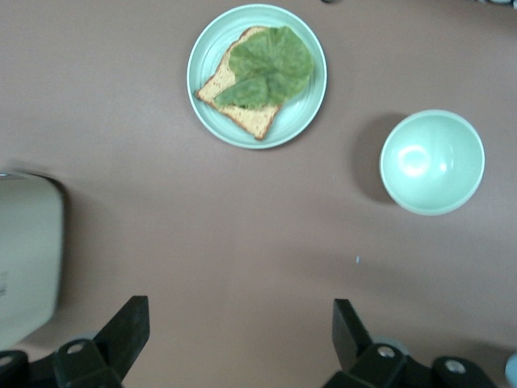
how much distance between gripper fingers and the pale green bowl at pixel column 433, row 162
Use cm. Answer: Something like 40.0cm.
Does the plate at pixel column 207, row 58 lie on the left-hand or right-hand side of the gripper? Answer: For the plate at pixel column 207, row 58, it's left.
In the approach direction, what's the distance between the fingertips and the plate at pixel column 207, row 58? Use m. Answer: Looks like 0.314m.
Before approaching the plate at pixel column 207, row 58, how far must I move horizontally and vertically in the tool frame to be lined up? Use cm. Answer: Shift 6.9cm left and 23.9cm up.
